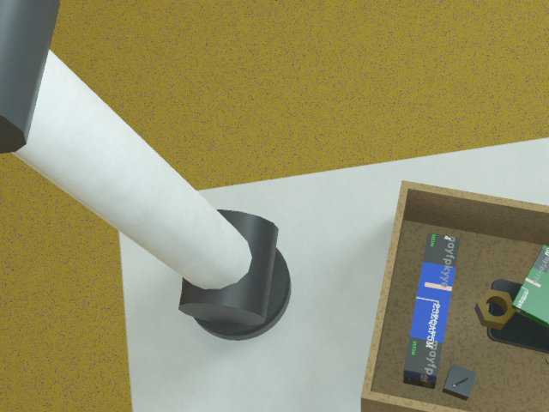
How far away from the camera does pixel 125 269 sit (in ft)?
4.12

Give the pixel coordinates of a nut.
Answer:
(498,299)

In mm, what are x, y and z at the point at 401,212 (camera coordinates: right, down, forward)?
(148, 8, 1124)

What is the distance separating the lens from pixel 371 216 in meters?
1.25

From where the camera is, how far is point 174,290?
1241 mm

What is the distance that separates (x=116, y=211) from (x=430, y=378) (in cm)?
44.8

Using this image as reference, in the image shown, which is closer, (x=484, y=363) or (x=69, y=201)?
(x=484, y=363)

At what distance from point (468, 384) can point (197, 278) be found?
0.35 metres

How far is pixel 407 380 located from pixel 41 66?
649mm

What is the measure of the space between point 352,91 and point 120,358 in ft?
2.51

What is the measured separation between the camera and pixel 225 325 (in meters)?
1.18

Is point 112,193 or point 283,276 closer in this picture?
point 112,193

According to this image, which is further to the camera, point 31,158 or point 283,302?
point 283,302

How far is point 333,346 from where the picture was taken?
119.9 centimetres

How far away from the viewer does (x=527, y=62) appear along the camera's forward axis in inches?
83.41

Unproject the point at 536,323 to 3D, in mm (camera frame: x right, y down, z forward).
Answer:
(306, 137, 1123)

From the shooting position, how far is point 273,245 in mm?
1140

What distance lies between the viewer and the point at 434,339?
3.601ft
